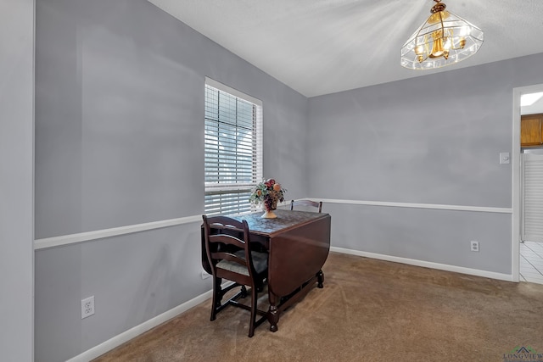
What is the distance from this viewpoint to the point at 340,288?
258cm

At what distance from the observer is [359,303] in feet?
7.52

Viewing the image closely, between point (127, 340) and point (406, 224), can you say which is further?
point (406, 224)

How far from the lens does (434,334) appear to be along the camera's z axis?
6.02 ft

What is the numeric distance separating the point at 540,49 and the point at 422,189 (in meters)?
1.79

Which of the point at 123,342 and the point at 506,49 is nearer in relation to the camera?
the point at 123,342

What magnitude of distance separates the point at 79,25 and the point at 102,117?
0.55 metres

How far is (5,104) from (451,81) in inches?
157

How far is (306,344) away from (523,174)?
358 cm

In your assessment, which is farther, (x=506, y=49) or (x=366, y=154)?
(x=366, y=154)

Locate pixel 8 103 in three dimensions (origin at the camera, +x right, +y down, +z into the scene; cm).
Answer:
(-121, -36, 116)

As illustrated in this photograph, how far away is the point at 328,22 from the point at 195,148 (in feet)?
5.11

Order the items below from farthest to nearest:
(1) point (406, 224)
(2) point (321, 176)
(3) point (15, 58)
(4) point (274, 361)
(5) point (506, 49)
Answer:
(2) point (321, 176), (1) point (406, 224), (5) point (506, 49), (4) point (274, 361), (3) point (15, 58)

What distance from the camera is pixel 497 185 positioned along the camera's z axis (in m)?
2.83

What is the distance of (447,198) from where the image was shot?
3090 millimetres

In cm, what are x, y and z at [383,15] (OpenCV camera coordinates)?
(89, -132, 201)

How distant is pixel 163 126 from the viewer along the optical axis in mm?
1996

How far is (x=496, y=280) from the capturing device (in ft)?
9.19

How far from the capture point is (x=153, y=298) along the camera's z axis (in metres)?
1.92

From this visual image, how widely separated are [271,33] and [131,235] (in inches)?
80.9

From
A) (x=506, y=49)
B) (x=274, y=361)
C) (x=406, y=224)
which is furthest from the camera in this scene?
(x=406, y=224)

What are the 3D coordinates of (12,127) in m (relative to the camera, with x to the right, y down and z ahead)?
(-1.21, -0.25, 1.17)

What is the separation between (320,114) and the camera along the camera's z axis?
13.2 feet
